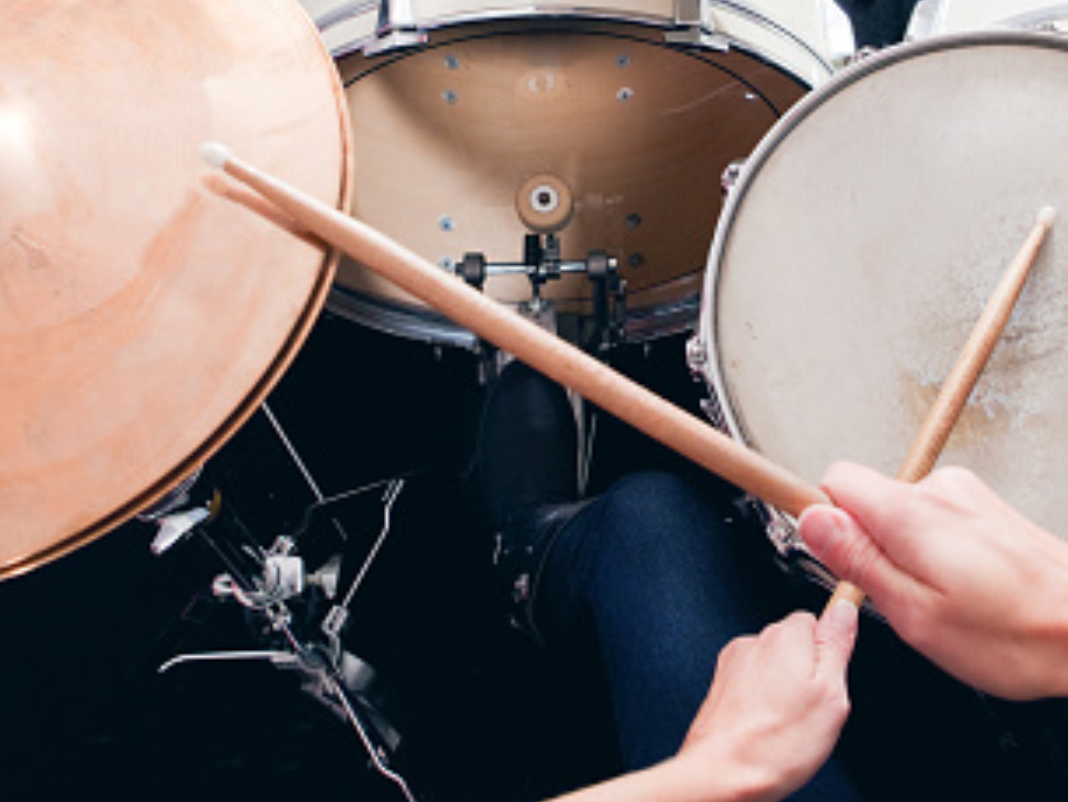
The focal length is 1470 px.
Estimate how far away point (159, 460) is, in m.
0.667
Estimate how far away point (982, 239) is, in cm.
85.5
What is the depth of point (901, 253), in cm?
85.8
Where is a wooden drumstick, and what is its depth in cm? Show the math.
Location: (526, 341)
Edge pixels: (204, 152), (821, 502)
Span in the image = sqrt((821 - 204)^2 + (502 - 152)^2) = 709 px
True span ≈ 34.2 cm
Depth = focal length * true span / span in the image = 1470 * 34.2 / 709 = 70.9 cm
